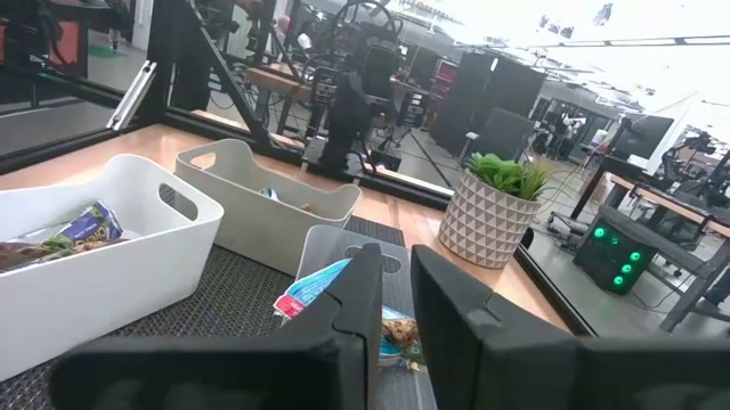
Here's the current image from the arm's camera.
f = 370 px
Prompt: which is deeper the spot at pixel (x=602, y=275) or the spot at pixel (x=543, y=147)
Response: spot at pixel (x=543, y=147)

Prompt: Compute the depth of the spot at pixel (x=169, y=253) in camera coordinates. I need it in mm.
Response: 278

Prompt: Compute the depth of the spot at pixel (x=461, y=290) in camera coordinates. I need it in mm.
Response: 74

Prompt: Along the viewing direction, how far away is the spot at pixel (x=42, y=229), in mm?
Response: 315

